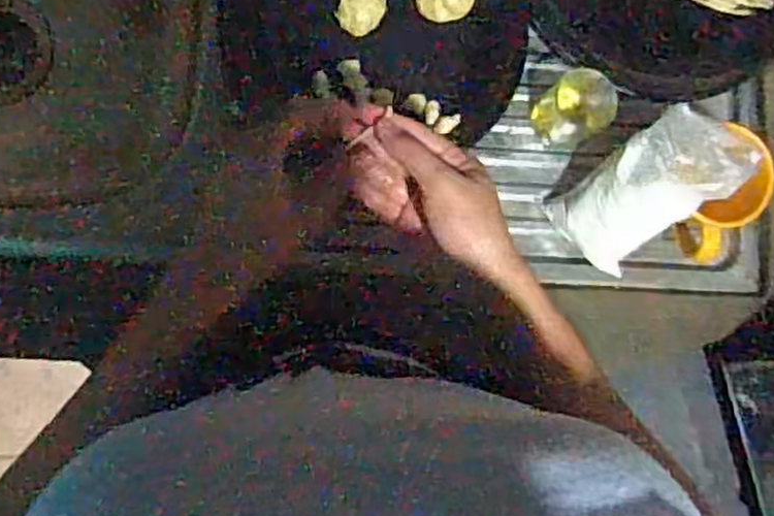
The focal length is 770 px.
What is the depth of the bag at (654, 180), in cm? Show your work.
Edges: (585, 260), (750, 131)
Real span ≈ 16.3 cm
Span in the image = √((750 − 585)² + (260 − 131)²) = 209 px
Depth = focal length × real span ÷ span in the image = 770 × 16.3 ÷ 209 = 60.1 cm
